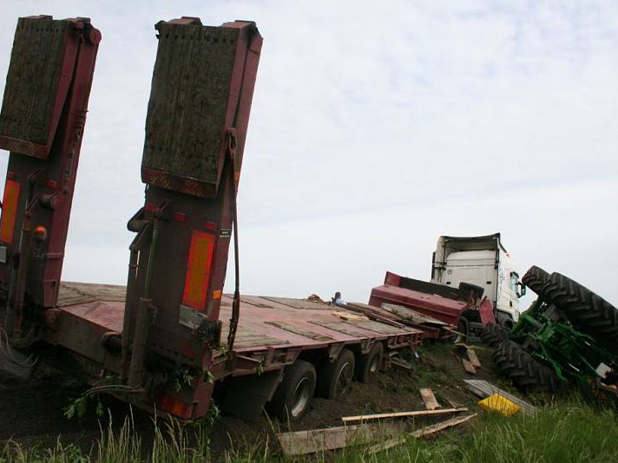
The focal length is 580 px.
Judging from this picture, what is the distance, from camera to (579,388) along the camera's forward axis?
32.9 feet

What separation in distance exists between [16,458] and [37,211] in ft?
7.91

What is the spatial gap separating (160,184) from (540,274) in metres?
8.24

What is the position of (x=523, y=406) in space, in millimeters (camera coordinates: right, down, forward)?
(3252, 2648, 8762)

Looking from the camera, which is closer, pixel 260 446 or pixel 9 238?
pixel 260 446

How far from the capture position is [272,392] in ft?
18.9

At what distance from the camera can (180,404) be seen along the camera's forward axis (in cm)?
475

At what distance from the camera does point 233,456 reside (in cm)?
493

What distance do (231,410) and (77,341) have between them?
1.61 metres

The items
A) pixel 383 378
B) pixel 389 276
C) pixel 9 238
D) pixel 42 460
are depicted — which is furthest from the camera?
pixel 389 276

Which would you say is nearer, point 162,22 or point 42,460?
point 42,460

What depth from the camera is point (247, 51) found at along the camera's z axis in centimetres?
469

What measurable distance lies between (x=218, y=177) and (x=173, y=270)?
0.93 meters

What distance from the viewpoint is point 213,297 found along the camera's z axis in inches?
184

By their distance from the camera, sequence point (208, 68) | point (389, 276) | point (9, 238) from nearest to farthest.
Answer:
1. point (208, 68)
2. point (9, 238)
3. point (389, 276)

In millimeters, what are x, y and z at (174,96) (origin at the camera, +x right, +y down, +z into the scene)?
(-1142, -1142, 4938)

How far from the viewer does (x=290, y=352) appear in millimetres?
5894

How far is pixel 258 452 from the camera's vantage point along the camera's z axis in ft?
16.0

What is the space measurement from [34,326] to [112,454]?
6.88ft

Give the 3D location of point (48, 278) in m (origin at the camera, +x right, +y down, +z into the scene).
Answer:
(-2.46, 0.45, 5.51)

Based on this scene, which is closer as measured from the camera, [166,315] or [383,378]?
[166,315]

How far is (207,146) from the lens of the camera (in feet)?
15.4

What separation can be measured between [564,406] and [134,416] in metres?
5.94
